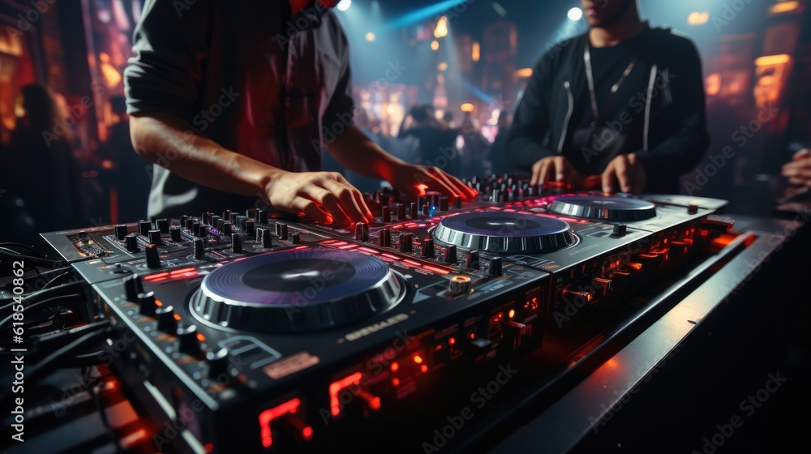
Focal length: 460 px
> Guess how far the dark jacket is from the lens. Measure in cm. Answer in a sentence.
The dark jacket sits 142 centimetres from the camera.
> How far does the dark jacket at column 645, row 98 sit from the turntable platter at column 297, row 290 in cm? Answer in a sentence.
The turntable platter at column 297, row 290 and the dark jacket at column 645, row 98 are 140 centimetres apart.
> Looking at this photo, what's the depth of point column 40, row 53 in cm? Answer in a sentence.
Along the camera's viewing axis, point column 40, row 53 is 195 centimetres out.
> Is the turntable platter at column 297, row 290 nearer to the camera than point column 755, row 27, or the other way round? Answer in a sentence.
For point column 755, row 27 versus the turntable platter at column 297, row 290, closer to the camera is the turntable platter at column 297, row 290.
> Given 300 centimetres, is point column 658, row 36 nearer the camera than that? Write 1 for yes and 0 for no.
1
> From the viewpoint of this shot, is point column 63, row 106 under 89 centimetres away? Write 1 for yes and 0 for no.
0
